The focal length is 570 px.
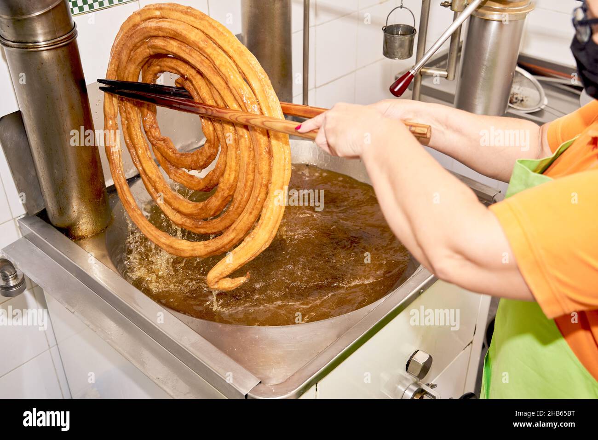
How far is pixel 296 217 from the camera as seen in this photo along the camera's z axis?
5.44 ft

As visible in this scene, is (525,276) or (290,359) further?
(290,359)

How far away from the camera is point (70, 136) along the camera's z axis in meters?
1.40

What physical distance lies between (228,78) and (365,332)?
0.60 meters

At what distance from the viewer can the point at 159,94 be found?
130 centimetres

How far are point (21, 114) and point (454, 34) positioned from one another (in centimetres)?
120

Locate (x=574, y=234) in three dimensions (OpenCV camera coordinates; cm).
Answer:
(37, 2, 76)

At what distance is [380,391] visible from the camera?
140 centimetres

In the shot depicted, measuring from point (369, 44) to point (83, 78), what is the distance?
1.48m

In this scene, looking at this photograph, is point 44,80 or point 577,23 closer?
point 577,23

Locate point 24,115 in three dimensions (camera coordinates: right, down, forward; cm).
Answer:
(-66, -25, 137)

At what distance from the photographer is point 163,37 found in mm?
1253

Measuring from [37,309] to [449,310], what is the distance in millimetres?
1206

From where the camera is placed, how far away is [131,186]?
67.0 inches

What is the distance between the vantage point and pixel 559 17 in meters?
2.40

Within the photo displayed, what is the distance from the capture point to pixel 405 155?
88 centimetres

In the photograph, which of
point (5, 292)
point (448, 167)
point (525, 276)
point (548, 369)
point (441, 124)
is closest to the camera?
point (525, 276)

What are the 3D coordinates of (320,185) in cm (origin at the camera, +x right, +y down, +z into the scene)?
(7, -11, 180)

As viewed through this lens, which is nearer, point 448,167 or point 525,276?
point 525,276

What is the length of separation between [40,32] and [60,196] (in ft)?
1.33

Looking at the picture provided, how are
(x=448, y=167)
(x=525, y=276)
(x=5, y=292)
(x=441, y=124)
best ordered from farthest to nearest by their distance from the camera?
(x=448, y=167) > (x=5, y=292) > (x=441, y=124) > (x=525, y=276)

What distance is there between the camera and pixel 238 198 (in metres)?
1.26

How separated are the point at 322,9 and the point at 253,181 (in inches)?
49.1
